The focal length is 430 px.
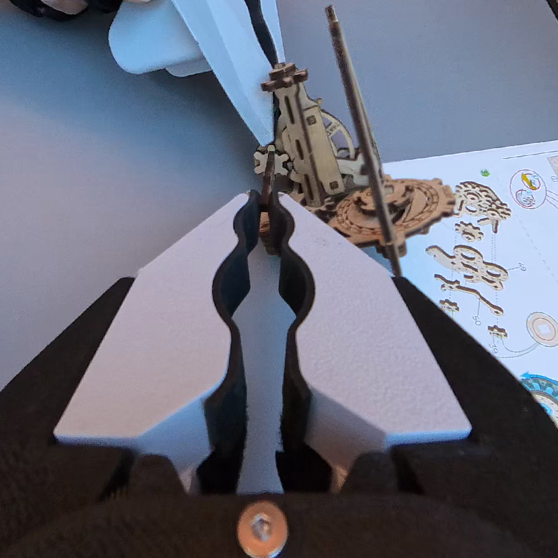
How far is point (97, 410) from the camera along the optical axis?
0.070 meters

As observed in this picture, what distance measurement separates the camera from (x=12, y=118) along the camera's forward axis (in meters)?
0.187

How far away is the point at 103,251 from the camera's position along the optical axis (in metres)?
0.176

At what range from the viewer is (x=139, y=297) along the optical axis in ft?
0.295

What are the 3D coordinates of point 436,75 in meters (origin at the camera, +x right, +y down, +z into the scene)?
(0.089, -0.117, 0.235)

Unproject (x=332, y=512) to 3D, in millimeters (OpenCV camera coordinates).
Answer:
(6, 27, 56)

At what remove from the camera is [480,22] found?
0.836 feet

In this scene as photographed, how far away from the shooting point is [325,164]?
0.512 ft

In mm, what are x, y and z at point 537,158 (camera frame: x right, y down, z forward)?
(137, -66, 227)

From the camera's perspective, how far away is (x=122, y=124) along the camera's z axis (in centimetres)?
19.5

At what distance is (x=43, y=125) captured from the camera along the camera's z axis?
0.188m

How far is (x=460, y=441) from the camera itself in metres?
0.068
